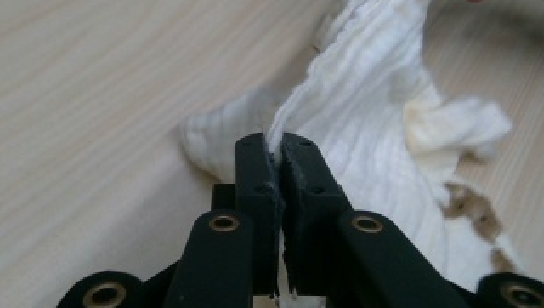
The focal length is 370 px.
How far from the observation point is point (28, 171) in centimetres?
15.8

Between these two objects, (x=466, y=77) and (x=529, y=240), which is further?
(x=466, y=77)

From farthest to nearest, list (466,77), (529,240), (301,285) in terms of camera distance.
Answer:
(466,77) > (529,240) > (301,285)

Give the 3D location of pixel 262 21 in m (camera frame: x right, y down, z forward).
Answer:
(-0.006, -0.086, 0.236)

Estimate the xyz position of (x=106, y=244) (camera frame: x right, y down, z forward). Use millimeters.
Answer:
(-70, 38, 151)

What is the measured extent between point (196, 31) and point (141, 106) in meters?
0.06

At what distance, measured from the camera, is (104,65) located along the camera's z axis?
0.20 meters

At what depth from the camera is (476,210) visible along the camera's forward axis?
189 mm

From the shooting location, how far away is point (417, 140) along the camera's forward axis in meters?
0.19

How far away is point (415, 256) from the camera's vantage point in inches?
2.59

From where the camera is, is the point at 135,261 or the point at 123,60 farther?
the point at 123,60

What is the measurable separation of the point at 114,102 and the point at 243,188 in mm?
132

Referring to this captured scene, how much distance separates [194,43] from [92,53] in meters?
0.06

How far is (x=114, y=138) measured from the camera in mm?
175

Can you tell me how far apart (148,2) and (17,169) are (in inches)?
5.11

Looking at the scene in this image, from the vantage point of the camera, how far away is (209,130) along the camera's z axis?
16.9 centimetres

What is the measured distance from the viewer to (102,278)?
0.06m

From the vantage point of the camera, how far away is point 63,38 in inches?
7.83

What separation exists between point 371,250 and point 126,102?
15.7cm

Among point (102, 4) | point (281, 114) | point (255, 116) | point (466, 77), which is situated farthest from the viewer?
point (466, 77)

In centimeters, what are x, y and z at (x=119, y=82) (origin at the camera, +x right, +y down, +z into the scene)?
(-8.2, -3.9, 19.1)

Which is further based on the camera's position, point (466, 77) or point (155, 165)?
point (466, 77)

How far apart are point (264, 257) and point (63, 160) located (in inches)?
5.06
